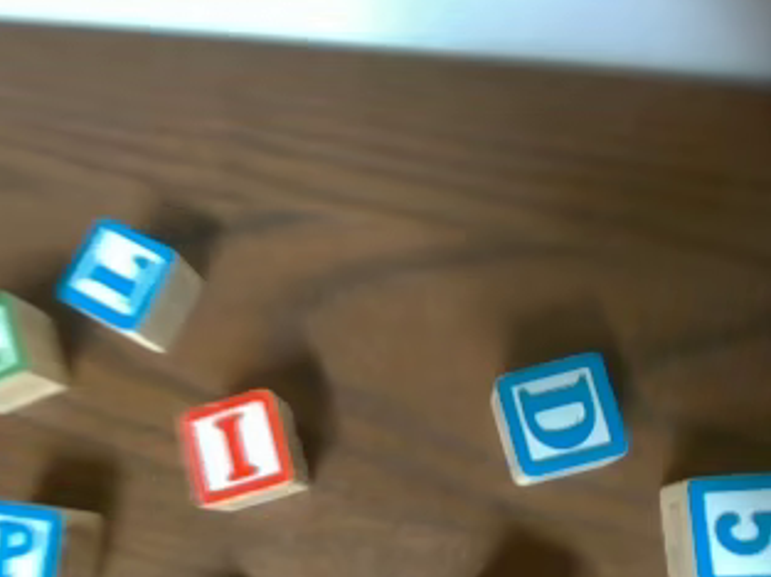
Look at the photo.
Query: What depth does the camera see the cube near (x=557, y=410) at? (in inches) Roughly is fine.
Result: Looks like 9 inches.
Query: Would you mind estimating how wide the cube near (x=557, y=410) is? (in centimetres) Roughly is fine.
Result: The cube near (x=557, y=410): about 3 centimetres.
